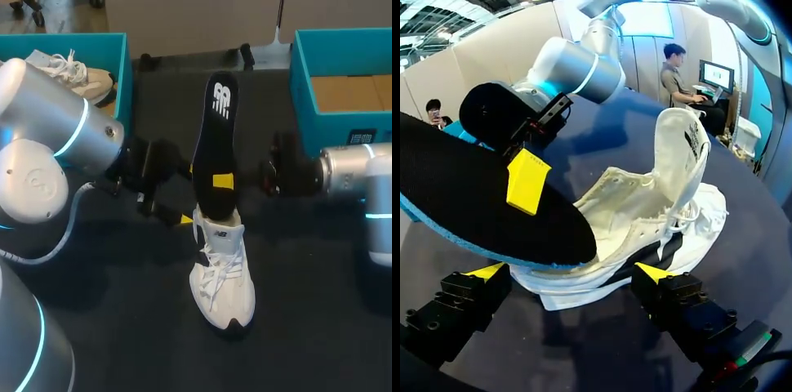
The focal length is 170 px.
the depth at the insole @ (460, 188)?
Seen from the camera, the insole @ (460, 188) lies at a depth of 6.4 cm.
Tell me the distance between the spot at (685, 236) and the insole @ (460, 188).
Measured point to point, the spot at (685, 236) and the insole @ (460, 188) are 19.4 cm apart.
What distance is the spot at (603, 339) from the camera at?
Relative to the camera, the spot at (603, 339) sits at a depth of 14.5 cm.
Tell me how far into the scene the spot at (576, 64) sits, measured from the camera.
The spot at (576, 64) is at a depth of 21.9 cm.
Estimate the distance from the camera to the spot at (574, 176).
Along the camera's viewing axis, the spot at (574, 176) is 34.0 cm out.
Tell me the distance from the viewpoint to the spot at (559, 66).
From the look of it, the spot at (559, 66) is 21.5 cm from the camera.
